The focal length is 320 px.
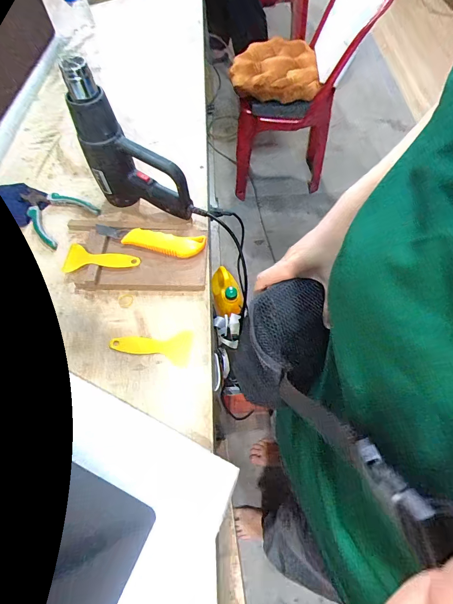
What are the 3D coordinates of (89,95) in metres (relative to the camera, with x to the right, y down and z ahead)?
(-0.188, -0.283, 0.441)

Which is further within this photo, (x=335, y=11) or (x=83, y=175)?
(x=335, y=11)

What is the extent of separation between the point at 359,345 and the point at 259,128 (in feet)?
4.548

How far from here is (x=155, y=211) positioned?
589 millimetres

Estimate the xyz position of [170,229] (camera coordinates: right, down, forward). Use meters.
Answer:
(-0.096, -0.124, 0.550)

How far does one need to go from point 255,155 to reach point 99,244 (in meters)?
1.617

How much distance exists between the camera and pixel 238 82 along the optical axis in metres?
1.281

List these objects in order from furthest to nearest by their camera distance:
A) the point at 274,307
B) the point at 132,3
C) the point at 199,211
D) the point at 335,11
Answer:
the point at 335,11 → the point at 132,3 → the point at 199,211 → the point at 274,307

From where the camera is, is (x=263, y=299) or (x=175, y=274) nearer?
(x=263, y=299)

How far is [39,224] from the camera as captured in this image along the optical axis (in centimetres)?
57.4

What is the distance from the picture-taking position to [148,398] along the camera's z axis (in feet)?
1.397

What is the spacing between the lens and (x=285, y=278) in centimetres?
35.9

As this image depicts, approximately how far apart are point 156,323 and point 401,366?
1.255 ft

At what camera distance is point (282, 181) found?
1771 mm

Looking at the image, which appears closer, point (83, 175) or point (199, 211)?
point (199, 211)

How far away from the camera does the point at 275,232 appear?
5.311 feet

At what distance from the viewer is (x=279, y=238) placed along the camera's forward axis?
1.592 m

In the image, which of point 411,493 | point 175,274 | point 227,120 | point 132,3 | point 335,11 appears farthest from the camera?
point 227,120

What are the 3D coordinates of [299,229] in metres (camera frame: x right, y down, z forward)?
(0.365, -0.365, 1.614)

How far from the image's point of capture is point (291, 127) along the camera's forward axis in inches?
53.98

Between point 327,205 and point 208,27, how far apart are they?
128.3 centimetres

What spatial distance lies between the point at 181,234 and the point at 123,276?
0.386ft

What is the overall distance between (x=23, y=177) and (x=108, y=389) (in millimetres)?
486
